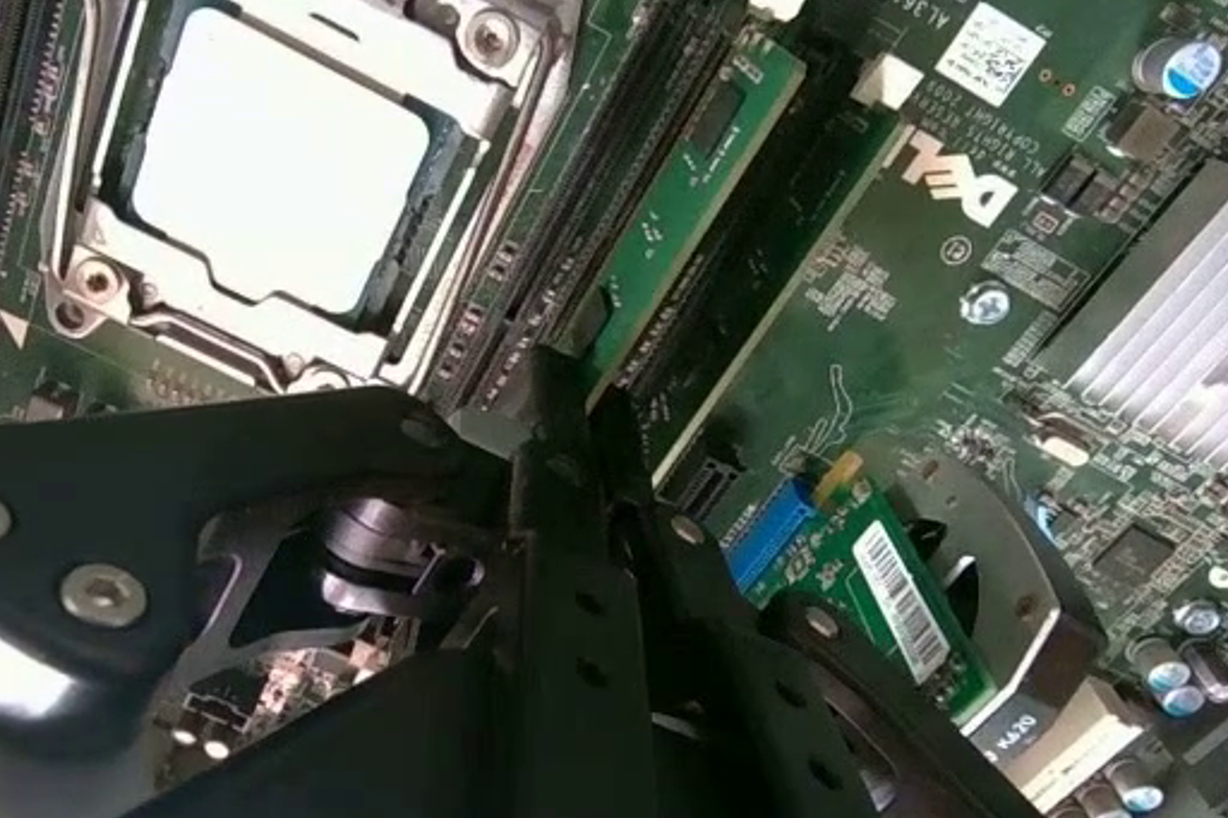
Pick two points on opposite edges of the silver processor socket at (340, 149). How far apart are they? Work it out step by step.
Actual size ≈ 7.8 cm
Endpoints: (72, 101), (523, 183)
Apparent size = √((523 − 72)² + (183 − 101)²) = 458 px
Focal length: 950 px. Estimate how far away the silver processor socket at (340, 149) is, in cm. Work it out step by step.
Distance = focal length × actual size ÷ apparent size = 950 × 7.8 ÷ 458 = 16.2 cm
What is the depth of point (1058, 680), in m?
0.124
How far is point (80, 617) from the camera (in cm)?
7.1
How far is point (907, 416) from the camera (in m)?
0.181
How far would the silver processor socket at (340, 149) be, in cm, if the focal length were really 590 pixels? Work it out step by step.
Distance = focal length × actual size ÷ apparent size = 590 × 7.8 ÷ 458 = 10.0 cm
